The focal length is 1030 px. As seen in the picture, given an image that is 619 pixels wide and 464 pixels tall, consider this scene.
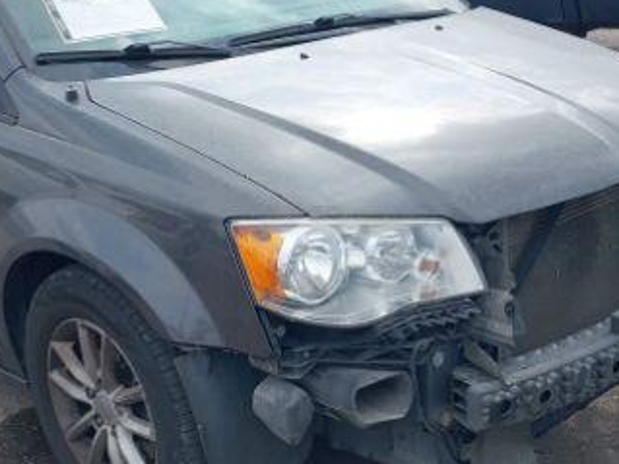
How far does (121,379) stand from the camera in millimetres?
2754

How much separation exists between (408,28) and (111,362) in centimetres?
146

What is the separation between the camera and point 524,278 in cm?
251

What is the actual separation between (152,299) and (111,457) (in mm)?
670

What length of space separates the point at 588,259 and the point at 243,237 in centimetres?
98

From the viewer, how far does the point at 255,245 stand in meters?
2.24

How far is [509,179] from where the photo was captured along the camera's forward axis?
2.42 m

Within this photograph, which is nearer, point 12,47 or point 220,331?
point 220,331

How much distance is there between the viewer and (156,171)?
2415mm

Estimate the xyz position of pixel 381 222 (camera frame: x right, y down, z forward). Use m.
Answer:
(0.16, -0.02, 2.27)

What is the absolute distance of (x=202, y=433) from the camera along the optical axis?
8.01ft

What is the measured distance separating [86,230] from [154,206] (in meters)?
0.24

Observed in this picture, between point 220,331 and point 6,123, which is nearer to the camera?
point 220,331

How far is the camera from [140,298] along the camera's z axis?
2415 mm

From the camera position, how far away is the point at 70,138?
2605 millimetres

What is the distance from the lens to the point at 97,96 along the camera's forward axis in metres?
2.65

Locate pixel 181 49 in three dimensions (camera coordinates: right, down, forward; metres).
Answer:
(-0.37, -0.52, 2.92)

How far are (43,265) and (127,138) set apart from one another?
21.7 inches

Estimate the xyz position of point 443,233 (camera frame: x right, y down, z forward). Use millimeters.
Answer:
(296, 5, 2311)

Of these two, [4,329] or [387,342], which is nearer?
[387,342]

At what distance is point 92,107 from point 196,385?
2.52 feet
